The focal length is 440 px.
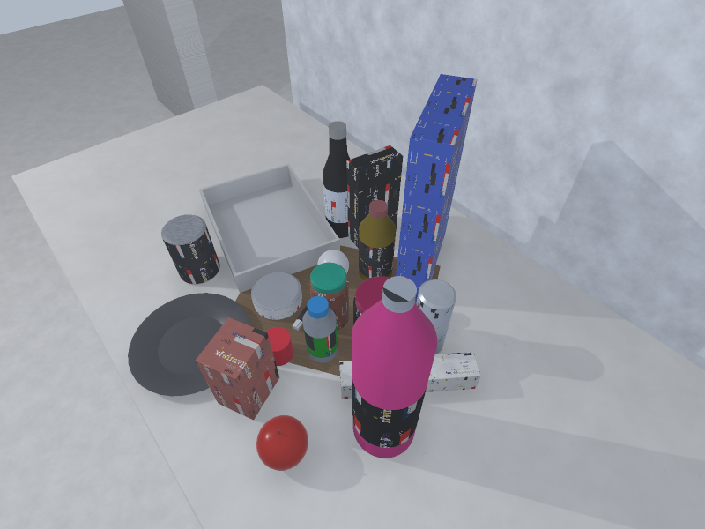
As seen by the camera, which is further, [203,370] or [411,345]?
[203,370]

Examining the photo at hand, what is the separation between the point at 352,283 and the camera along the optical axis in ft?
2.61

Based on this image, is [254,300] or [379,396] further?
[254,300]

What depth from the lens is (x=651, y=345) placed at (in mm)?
705

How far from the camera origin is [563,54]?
0.71 metres

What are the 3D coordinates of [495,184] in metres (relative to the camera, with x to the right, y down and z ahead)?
(0.313, -0.174, 0.952)

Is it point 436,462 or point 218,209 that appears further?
point 218,209

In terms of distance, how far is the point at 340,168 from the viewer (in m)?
0.76

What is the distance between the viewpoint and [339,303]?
2.203ft

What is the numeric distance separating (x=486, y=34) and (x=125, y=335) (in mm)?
824

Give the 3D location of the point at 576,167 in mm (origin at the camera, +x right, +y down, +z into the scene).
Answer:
(405, -174, 788)

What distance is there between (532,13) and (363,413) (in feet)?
2.24

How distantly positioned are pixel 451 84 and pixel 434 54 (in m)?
0.33

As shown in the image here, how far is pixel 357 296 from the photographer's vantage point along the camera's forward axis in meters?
0.62

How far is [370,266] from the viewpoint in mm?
760

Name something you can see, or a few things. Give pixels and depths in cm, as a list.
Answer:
- jar [332,289]: 64.3 cm
- cylinder [280,345]: 65.9 cm
- bottle [337,180]: 77.1 cm
- box [372,185]: 75.7 cm

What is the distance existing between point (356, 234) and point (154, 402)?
44.1 centimetres

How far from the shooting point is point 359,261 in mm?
777
